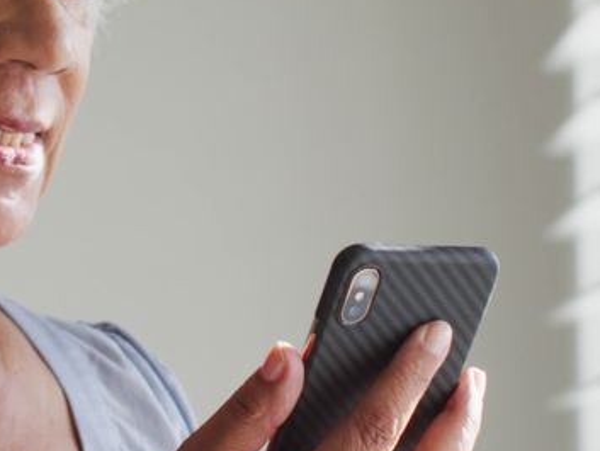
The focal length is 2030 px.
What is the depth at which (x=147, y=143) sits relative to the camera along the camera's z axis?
246 cm

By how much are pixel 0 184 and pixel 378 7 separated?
4.17 feet

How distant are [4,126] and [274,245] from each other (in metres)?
1.21

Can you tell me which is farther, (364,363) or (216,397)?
(216,397)

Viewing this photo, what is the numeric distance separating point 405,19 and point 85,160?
1.38 feet

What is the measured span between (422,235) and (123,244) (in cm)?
36

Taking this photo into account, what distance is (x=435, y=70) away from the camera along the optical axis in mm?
2471

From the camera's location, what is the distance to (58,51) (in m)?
1.26

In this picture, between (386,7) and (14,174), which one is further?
(386,7)

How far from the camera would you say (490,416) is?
8.00 ft

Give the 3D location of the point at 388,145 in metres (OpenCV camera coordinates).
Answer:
(0.11, -0.10, 2.47)

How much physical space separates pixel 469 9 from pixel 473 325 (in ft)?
4.56

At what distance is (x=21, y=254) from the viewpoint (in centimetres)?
245

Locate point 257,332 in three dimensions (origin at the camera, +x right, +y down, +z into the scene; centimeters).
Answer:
(-5, 13, 245)

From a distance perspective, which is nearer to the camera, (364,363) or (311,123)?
(364,363)

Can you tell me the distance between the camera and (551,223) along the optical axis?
2459mm

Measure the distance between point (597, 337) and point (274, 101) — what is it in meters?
0.47

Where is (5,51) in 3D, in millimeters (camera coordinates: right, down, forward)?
(-182, -108, 1249)

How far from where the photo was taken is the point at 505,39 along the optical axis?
2475 mm

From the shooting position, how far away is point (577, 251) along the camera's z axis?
7.71 feet

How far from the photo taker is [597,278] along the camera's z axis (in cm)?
234
